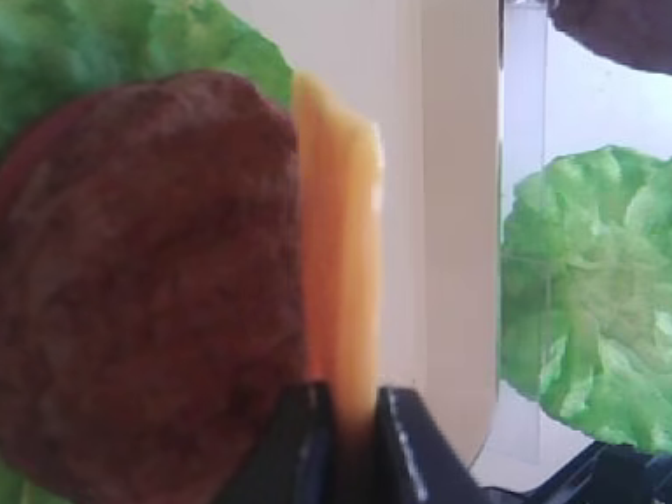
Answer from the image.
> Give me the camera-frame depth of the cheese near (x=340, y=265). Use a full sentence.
Looking through the camera, the cheese near (x=340, y=265) is about 0.103 metres away.
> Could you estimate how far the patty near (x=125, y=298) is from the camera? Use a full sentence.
The distance from the camera to the patty near (x=125, y=298) is 0.157 metres.
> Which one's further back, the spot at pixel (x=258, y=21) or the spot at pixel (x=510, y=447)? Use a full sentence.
For the spot at pixel (x=258, y=21) versus the spot at pixel (x=510, y=447), the deeper object is the spot at pixel (x=510, y=447).
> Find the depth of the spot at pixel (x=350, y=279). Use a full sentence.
The distance between the camera and the spot at pixel (x=350, y=279) comes out to 0.103 metres.
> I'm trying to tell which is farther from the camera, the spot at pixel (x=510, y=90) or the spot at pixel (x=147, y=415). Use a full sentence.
Of the pair the spot at pixel (x=510, y=90) and the spot at pixel (x=147, y=415), the one farther out is the spot at pixel (x=510, y=90).
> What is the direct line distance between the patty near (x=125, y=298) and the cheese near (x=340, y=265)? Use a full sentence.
A string stretched from the patty near (x=125, y=298) to the cheese near (x=340, y=265) would measure 0.067 metres.
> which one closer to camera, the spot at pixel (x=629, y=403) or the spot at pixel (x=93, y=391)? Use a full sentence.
Comparing the spot at pixel (x=629, y=403) and the spot at pixel (x=93, y=391), the smaller distance from the camera belongs to the spot at pixel (x=93, y=391).
